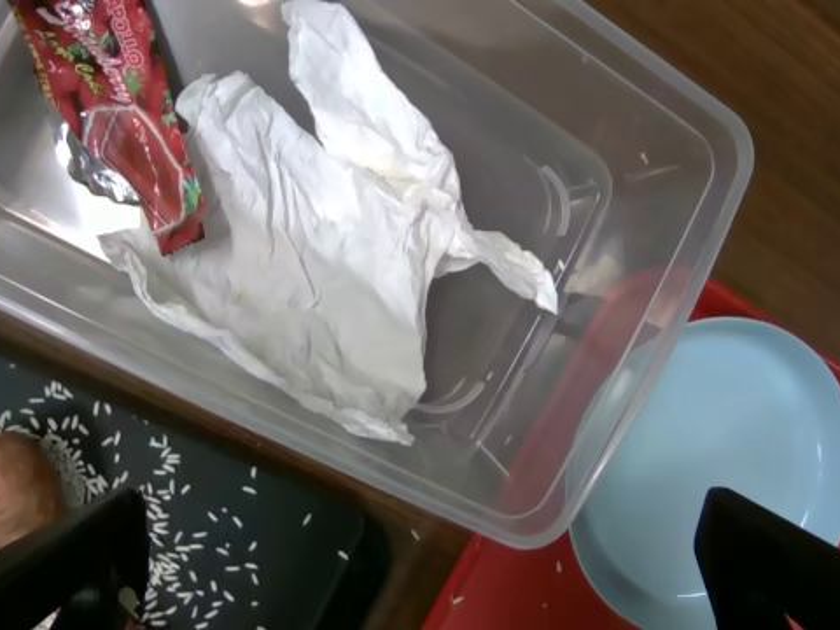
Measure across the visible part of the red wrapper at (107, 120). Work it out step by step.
Physical span ≈ 4.9 cm
Edges: (66, 135), (172, 97)
Span in pixels = sqrt((172 - 66)^2 + (135 - 97)^2) = 113 px
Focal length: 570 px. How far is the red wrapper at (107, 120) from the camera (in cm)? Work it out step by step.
Depth = focal length * physical span / span in pixels = 570 * 4.9 / 113 = 24.7 cm
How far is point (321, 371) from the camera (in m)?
0.246
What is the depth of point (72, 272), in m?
0.264
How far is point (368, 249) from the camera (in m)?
0.265
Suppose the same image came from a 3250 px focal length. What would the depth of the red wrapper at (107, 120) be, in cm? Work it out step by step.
Depth = focal length * physical span / span in pixels = 3250 * 4.9 / 113 = 140.9 cm
